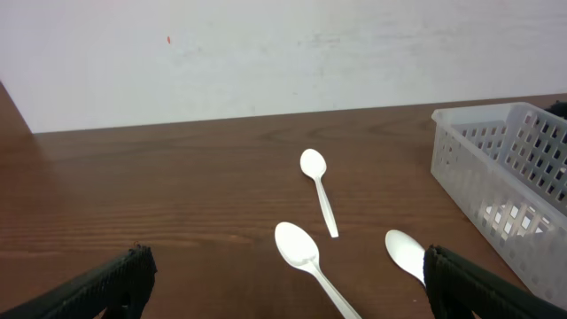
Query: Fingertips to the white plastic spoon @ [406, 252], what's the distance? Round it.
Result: Around 24 cm.
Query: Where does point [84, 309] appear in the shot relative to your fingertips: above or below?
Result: Below.
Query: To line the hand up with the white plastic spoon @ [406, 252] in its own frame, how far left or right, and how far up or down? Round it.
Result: 12 cm right / 14 cm down.
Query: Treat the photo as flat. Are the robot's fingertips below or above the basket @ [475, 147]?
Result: Below.
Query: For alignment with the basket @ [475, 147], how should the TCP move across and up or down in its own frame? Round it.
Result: 19 cm right / 4 cm down.
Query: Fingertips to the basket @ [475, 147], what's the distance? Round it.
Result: Around 28 cm.
